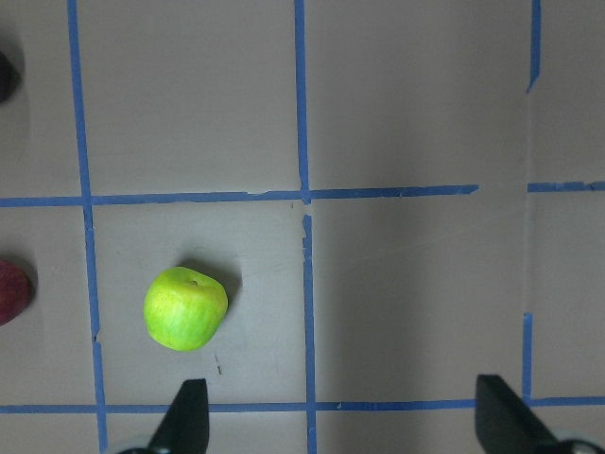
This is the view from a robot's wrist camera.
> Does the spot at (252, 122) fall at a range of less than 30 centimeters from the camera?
no
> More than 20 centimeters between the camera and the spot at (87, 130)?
yes
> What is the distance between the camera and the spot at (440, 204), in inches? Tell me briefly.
The spot at (440, 204) is at a depth of 18.5 inches.
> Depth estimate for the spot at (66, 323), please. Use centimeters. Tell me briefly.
Seen from the camera, the spot at (66, 323) lies at a depth of 49.1 centimeters.
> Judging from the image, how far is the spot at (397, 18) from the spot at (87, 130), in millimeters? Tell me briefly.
The distance separating the spot at (397, 18) and the spot at (87, 130) is roughly 346 millimeters.
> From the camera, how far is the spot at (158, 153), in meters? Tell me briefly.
From the lens, the spot at (158, 153) is about 0.469 meters away.
